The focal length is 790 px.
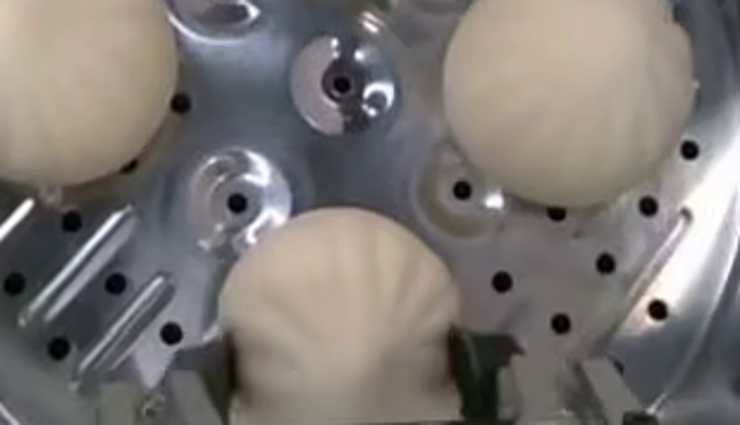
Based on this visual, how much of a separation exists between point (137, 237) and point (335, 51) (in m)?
0.09

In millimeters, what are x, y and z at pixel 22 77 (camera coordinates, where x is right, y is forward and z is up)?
(-91, 197, 35)

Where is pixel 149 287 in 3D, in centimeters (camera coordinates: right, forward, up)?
(-6.7, 23.6, -2.3)

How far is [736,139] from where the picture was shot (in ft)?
0.81

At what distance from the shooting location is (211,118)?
245mm

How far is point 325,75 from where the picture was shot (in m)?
0.25

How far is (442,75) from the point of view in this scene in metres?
0.26

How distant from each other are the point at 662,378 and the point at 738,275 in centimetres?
4.0

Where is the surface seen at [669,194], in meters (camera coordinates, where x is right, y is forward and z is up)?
(0.094, 0.256, 0.006)

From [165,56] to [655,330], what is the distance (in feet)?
0.56

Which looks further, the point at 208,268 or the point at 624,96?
the point at 208,268

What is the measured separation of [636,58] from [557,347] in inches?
3.66

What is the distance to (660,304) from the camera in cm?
25.4

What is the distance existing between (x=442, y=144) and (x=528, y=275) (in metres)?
0.05

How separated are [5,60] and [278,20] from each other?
0.09 metres

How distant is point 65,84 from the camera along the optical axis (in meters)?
0.20

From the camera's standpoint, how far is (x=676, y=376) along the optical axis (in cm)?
25.2

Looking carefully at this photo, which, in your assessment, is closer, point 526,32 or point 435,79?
point 526,32

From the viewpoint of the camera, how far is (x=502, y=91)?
0.23 metres

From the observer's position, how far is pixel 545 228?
25.8 centimetres
